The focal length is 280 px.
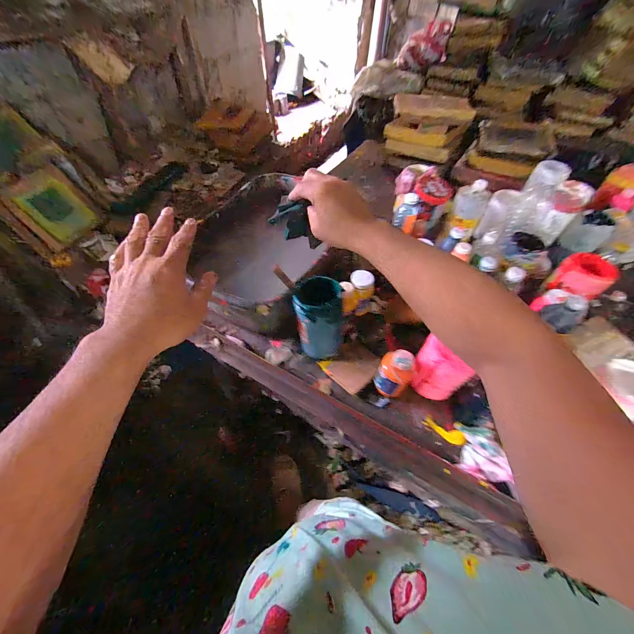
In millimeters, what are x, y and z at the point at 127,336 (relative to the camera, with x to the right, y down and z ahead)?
(-180, 19, 266)

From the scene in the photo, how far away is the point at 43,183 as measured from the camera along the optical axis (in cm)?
118.9

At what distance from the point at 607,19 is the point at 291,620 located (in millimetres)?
2232

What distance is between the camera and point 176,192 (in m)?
1.395

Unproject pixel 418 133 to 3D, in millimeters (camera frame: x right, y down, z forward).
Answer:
(403, -728, 1112)

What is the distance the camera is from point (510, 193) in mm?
795

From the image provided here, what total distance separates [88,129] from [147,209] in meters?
0.645

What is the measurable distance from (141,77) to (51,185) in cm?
82.7

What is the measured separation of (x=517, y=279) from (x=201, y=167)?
1.594 meters

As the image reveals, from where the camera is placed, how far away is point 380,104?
177.0 centimetres

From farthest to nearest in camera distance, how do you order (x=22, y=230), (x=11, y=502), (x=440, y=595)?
(x=22, y=230) → (x=440, y=595) → (x=11, y=502)

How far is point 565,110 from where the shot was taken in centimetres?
133.1

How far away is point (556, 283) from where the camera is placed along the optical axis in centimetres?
65.1

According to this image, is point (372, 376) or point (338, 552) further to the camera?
point (372, 376)

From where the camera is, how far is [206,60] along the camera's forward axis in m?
1.880

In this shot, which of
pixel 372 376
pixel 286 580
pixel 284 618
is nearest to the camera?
pixel 284 618

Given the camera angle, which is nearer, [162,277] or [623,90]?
[162,277]

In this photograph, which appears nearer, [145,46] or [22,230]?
[22,230]

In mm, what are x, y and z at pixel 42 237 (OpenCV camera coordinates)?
(-1153, -334, 1177)

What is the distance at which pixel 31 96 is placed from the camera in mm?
1324

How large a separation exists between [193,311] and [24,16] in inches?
74.26

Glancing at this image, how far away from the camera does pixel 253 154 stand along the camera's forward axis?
154.8 centimetres

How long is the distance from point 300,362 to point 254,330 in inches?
5.44
